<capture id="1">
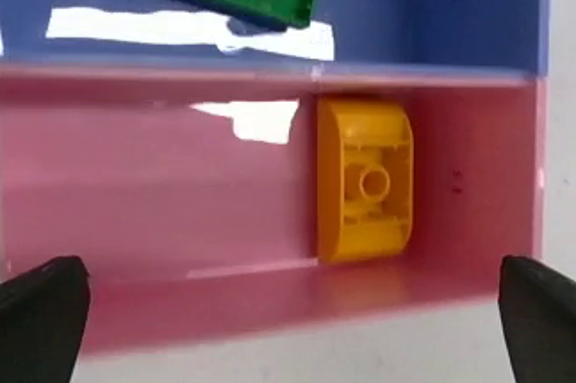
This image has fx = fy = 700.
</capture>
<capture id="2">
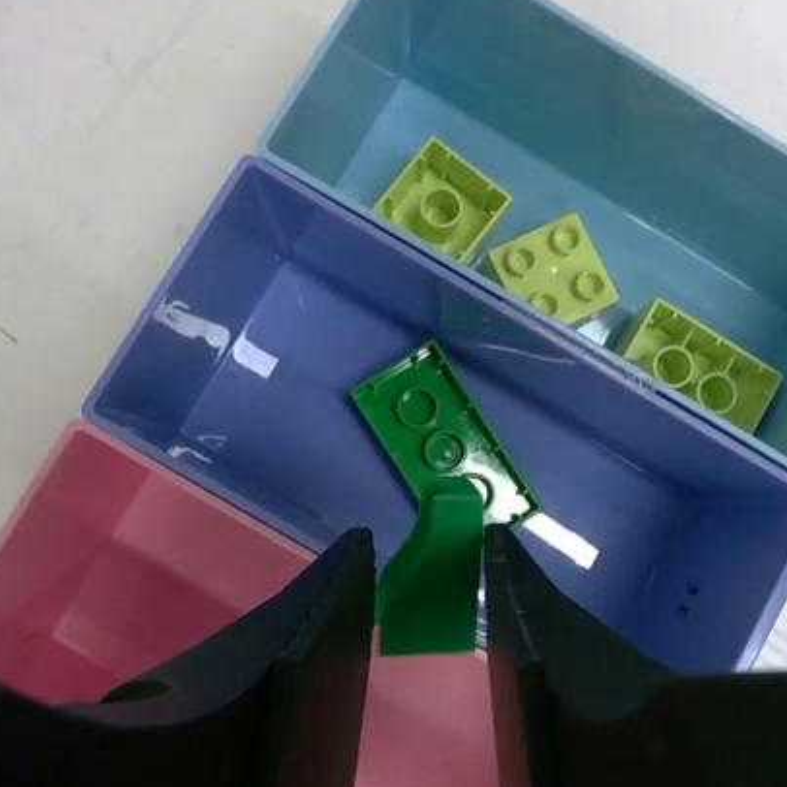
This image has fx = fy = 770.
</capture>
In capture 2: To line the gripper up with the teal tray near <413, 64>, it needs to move 0.008 metres left.
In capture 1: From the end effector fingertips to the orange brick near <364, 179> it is 0.120 metres.
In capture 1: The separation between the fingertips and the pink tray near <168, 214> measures 0.112 metres.
